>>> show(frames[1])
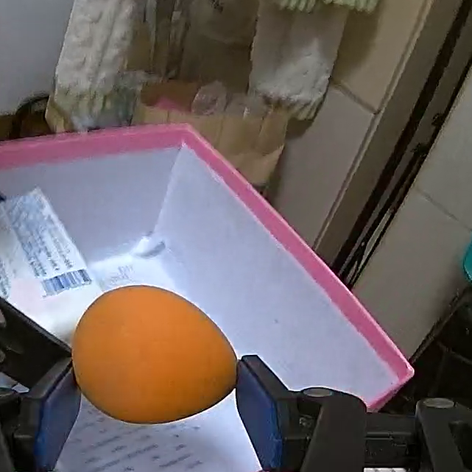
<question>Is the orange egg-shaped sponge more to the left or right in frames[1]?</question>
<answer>left</answer>
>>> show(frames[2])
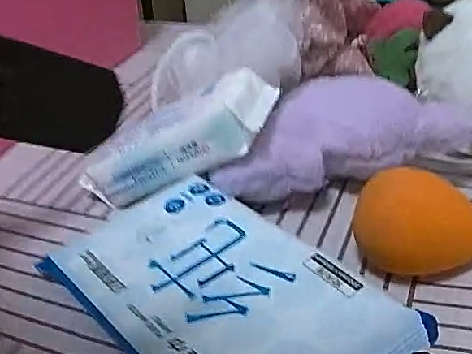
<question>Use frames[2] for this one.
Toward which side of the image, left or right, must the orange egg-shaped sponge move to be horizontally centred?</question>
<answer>left</answer>
